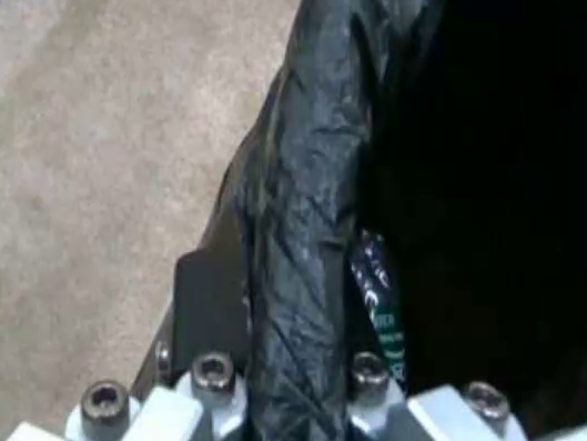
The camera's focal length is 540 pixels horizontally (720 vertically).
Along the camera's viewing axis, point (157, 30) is 0.690 m out.
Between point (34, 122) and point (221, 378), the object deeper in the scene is point (34, 122).
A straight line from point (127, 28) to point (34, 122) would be 0.171 m long.
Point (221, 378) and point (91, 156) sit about 0.517 m from each other.
